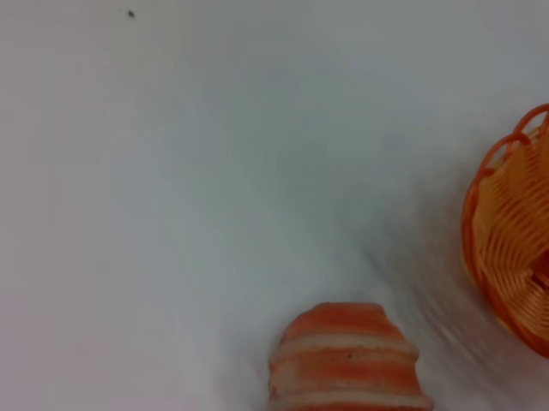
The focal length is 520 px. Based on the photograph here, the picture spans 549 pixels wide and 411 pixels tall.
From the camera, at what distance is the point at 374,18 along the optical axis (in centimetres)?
37.3

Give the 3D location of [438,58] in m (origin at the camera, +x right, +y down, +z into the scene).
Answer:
(0.117, -0.103, 0.363)

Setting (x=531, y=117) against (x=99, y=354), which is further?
(x=531, y=117)

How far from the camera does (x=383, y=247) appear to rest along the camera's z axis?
0.923 ft

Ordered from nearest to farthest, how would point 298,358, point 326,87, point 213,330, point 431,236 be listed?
point 298,358 < point 213,330 < point 431,236 < point 326,87

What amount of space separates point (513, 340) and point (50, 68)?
0.959ft

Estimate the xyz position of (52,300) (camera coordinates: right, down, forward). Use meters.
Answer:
(-0.098, 0.043, 0.240)

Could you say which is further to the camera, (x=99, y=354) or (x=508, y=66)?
(x=508, y=66)

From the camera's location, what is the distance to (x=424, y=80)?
1.147ft

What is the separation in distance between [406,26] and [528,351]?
23.2cm

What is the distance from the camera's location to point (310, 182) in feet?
0.97

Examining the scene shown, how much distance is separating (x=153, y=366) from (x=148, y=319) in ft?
0.07

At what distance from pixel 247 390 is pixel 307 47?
223 millimetres

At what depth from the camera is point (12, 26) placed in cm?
31.6

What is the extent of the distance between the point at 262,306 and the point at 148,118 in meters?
0.13

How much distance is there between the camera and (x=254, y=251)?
0.879ft

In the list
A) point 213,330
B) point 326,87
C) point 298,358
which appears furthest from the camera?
point 326,87

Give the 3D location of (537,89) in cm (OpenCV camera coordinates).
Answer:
(18.4, -8.2, 36.3)

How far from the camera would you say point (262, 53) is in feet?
1.11

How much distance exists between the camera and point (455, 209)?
0.988 feet

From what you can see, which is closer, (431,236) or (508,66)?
(431,236)

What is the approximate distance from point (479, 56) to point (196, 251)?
0.817ft

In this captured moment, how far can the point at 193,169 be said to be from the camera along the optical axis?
287 millimetres
